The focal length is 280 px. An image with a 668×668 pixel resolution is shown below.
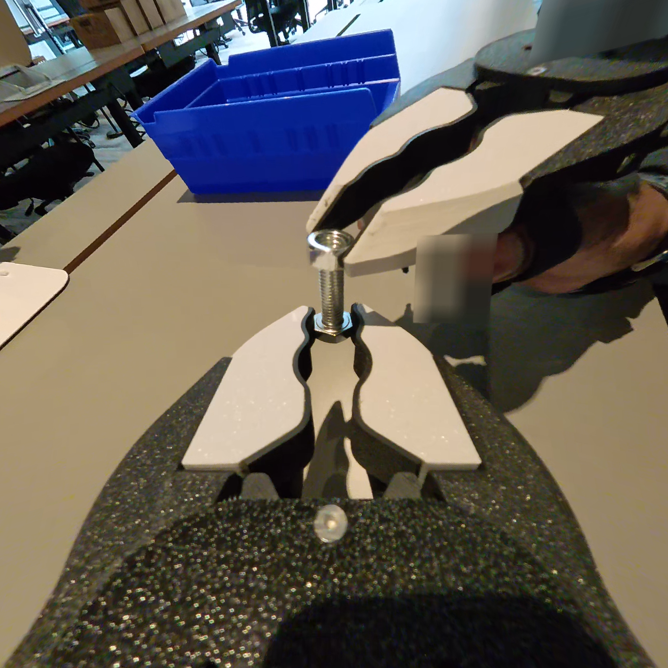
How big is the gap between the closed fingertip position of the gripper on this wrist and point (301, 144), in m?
0.27

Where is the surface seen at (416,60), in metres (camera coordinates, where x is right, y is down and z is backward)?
(0.184, -0.610, -0.625)

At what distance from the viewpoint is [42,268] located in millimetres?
352

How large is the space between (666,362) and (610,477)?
9.3 cm

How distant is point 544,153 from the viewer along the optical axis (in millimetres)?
84

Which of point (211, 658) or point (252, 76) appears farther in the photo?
point (252, 76)

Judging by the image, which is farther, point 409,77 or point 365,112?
point 409,77

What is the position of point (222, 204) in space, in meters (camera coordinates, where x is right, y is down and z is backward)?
(-0.153, -0.178, -0.383)

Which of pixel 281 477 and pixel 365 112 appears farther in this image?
pixel 365 112

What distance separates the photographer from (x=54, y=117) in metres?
1.28

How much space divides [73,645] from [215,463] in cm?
3.0

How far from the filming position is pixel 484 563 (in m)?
0.05

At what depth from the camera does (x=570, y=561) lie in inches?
1.94

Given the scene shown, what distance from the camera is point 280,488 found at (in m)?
0.17

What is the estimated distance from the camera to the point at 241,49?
4429 mm

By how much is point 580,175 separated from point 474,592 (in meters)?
0.11

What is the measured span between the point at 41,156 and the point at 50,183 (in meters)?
0.19

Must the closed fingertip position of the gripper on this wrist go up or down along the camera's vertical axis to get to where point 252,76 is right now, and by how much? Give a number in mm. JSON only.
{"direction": "up", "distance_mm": 389}

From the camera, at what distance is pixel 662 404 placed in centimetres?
16.9

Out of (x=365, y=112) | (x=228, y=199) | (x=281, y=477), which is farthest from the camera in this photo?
(x=228, y=199)

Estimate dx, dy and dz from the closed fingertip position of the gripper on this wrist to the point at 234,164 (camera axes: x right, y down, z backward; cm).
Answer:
(-12.5, -20.4, -20.9)

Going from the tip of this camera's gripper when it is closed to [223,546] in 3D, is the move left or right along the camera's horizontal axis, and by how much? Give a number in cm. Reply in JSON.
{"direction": "left", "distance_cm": 1.8}

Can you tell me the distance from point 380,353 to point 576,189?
0.321ft

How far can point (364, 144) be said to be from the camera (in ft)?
0.36

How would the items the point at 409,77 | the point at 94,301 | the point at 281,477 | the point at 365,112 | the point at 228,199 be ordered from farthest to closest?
the point at 409,77 → the point at 228,199 → the point at 94,301 → the point at 365,112 → the point at 281,477

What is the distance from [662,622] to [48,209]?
2.90m

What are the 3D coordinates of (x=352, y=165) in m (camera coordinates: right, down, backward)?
(0.007, -0.063, -0.105)
